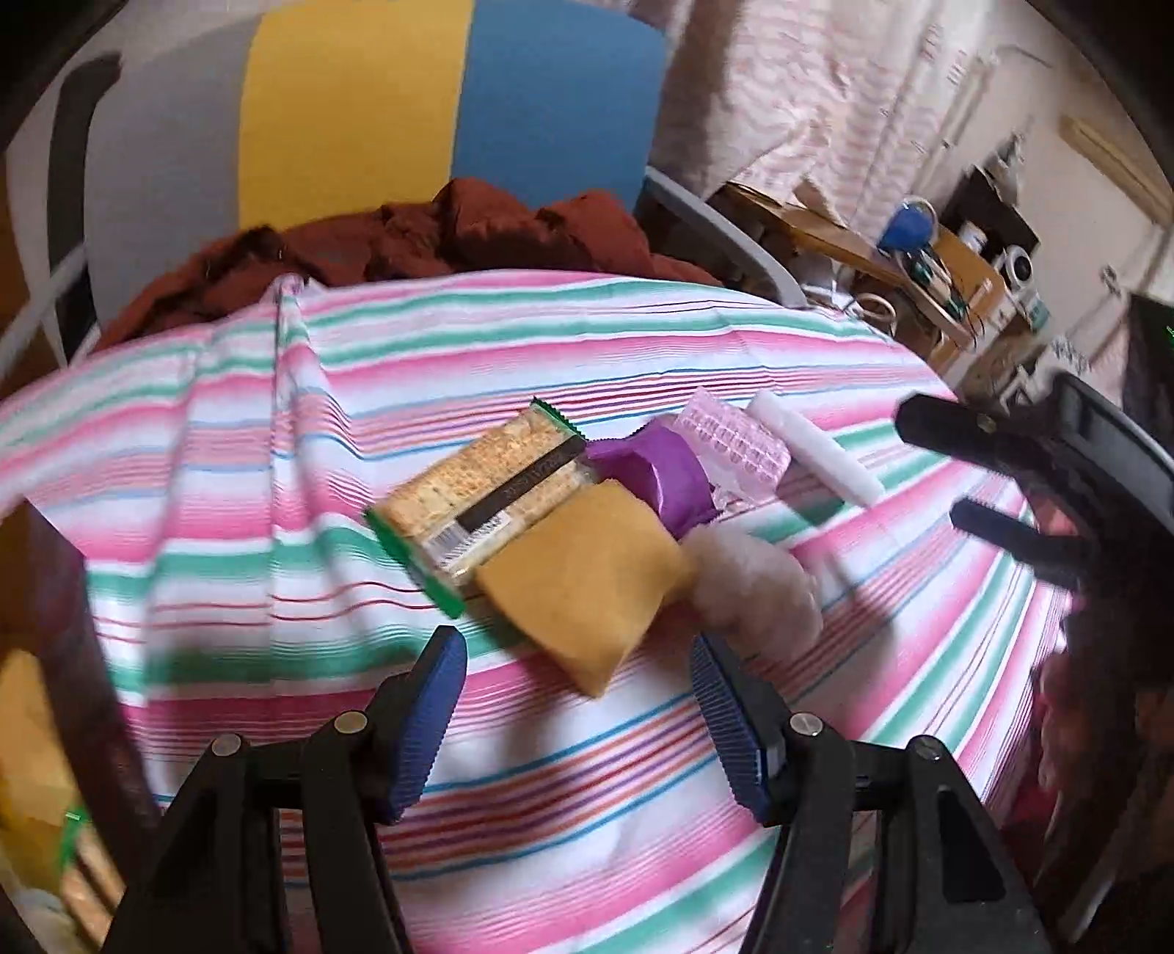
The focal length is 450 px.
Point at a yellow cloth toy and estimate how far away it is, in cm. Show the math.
Position in the image: (585, 581)
Edge pixels: (538, 523), (647, 629)
Span in pixels = sqrt((647 - 538)^2 + (629 - 523)^2) = 152 px
True span ≈ 5.6 cm
Distance = focal length * true span / span in pixels = 450 * 5.6 / 152 = 16.6 cm
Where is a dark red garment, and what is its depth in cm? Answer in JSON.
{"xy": [475, 227], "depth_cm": 43.3}
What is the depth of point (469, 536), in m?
0.17
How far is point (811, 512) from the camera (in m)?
0.25
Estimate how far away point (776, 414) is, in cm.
23.0
